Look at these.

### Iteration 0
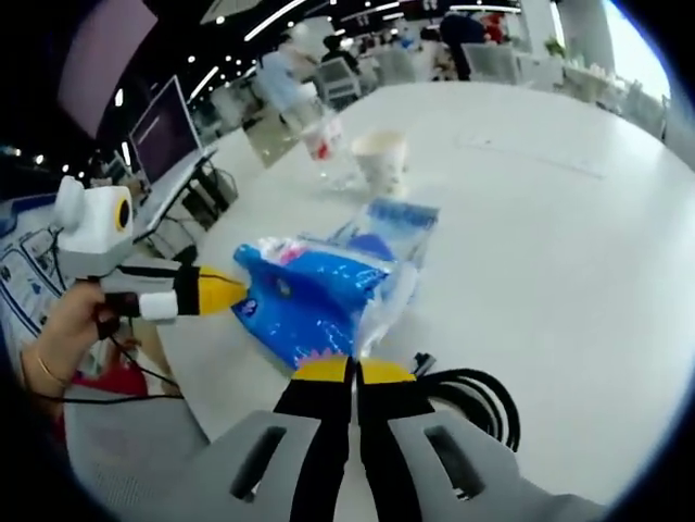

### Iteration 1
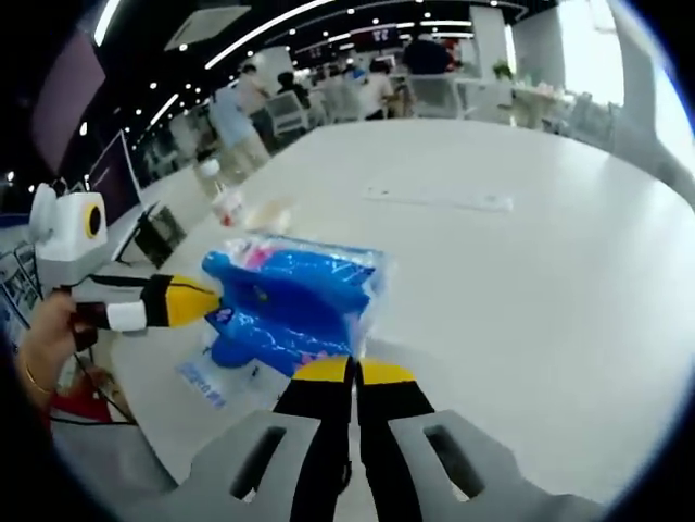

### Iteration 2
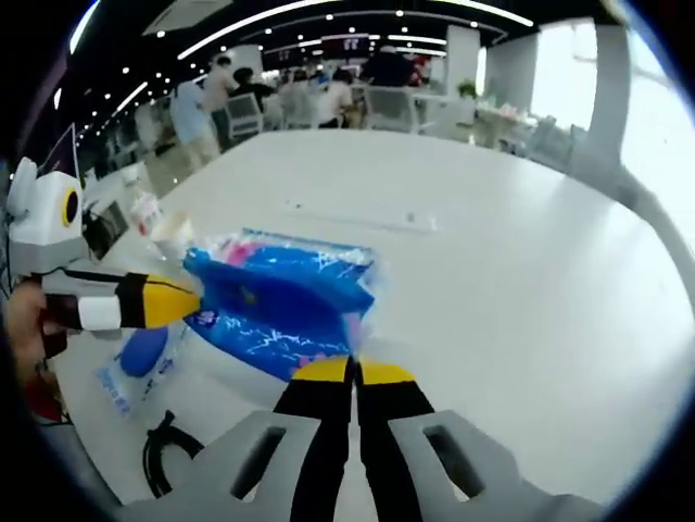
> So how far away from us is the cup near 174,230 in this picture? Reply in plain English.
Approximately 0.260 m.
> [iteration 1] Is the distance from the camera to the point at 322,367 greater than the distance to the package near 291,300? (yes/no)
no
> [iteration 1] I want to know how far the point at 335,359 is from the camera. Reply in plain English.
Maybe 0.104 m.
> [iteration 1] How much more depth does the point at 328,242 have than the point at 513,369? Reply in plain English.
The point at 328,242 is 0.189 m farther back.
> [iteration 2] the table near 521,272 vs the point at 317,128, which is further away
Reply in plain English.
The point at 317,128 is deeper.
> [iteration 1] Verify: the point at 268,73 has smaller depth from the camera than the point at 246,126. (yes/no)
no
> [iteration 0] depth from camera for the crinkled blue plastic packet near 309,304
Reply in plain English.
Close to 0.158 m.
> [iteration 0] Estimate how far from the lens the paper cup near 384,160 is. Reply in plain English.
I'd estimate 0.250 m.
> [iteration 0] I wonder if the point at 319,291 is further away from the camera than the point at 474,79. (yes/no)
no
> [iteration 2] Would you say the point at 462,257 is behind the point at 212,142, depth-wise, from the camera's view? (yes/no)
no
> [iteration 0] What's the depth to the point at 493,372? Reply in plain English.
I'd estimate 0.140 m.
